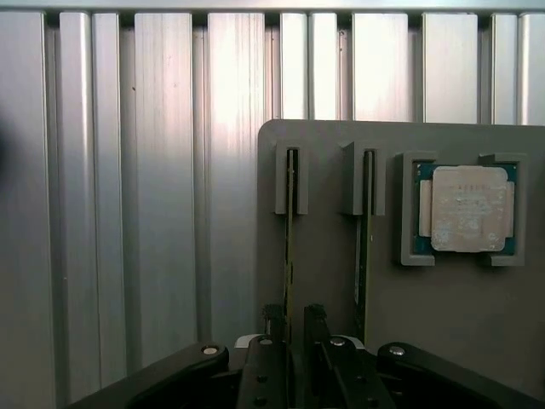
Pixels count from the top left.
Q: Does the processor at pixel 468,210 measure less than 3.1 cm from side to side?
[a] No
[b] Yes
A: [a] No
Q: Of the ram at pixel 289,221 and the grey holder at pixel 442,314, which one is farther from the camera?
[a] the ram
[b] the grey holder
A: [b] the grey holder
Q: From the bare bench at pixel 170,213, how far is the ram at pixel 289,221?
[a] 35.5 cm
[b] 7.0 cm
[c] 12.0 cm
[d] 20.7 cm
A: [b] 7.0 cm
